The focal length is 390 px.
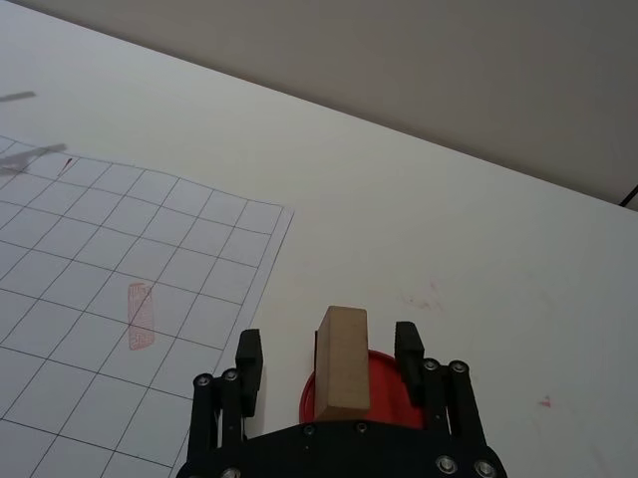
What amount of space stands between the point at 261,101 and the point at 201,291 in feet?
0.645

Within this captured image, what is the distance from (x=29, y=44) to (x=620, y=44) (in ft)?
1.621

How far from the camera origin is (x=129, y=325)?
0.215 metres

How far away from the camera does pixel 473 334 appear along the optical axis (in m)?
0.245

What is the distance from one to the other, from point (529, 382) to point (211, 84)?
344 mm

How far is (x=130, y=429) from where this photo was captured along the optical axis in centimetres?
18.5

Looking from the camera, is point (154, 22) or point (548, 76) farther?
point (154, 22)

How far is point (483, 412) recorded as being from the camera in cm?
21.7

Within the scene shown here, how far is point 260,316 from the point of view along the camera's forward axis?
0.230 m

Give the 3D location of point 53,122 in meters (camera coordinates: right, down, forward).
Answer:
(-0.206, -0.090, 0.298)

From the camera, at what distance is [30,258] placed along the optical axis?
0.231 m

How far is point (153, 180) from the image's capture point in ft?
0.908

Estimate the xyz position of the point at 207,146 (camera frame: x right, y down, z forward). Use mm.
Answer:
(-88, -72, 306)

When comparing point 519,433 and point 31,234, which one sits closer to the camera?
point 519,433

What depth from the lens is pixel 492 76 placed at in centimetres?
33.0

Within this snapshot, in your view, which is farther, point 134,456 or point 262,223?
point 262,223

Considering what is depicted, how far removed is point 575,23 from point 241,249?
29.8cm
